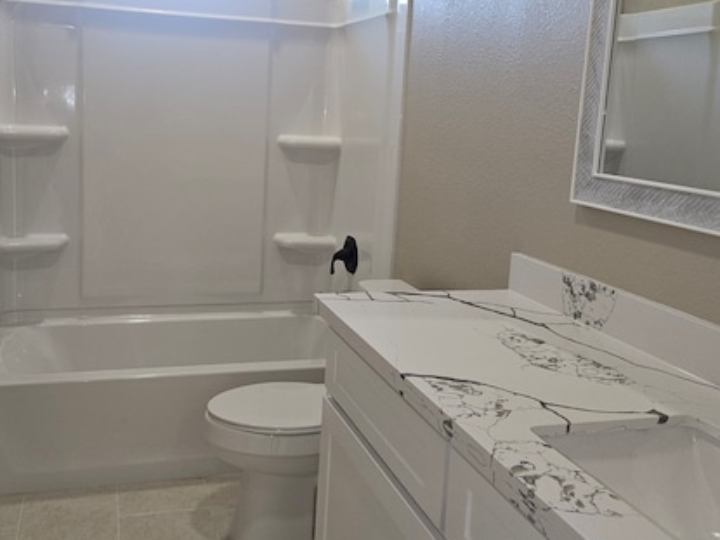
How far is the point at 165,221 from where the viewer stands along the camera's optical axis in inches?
123

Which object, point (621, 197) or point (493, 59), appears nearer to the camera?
point (621, 197)

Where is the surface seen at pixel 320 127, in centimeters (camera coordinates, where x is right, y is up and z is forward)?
(-19, 68, 331)

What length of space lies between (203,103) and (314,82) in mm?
541

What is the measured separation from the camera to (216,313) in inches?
129

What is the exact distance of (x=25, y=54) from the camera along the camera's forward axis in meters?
2.78

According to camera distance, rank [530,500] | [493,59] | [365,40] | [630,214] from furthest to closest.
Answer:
[365,40]
[493,59]
[630,214]
[530,500]

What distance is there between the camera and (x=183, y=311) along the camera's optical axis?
3.24m

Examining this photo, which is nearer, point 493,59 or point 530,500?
point 530,500

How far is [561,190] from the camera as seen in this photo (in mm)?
1750

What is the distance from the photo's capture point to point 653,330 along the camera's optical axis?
58.5 inches

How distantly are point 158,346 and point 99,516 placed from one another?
88cm

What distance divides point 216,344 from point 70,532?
1089 millimetres

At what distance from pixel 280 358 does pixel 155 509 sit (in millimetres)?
1006

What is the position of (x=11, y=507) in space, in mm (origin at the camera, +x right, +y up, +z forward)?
(-1199, -817, 2364)

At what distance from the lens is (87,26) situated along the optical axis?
284cm

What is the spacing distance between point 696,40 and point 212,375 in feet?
6.33

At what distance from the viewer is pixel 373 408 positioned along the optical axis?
4.71ft

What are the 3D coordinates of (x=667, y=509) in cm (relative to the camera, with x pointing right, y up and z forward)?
(47, -37, 116)

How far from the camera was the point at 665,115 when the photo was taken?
4.76 ft

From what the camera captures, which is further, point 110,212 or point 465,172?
point 110,212

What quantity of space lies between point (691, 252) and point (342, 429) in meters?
0.80

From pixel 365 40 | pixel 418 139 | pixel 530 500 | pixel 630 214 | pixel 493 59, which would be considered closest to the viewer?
pixel 530 500
